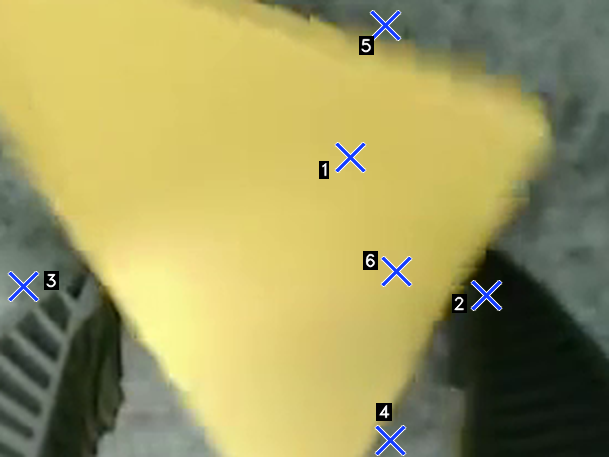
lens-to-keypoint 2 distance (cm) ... 11
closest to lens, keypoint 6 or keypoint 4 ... keypoint 6
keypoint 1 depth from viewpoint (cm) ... 9
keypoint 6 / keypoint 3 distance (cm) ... 4
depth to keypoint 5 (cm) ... 10
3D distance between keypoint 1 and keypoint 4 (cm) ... 5
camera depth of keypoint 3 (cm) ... 11
